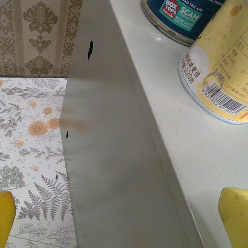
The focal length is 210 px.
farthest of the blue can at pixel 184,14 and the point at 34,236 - the point at 34,236
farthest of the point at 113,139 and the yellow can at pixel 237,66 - the point at 113,139
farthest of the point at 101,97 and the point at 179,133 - the point at 101,97
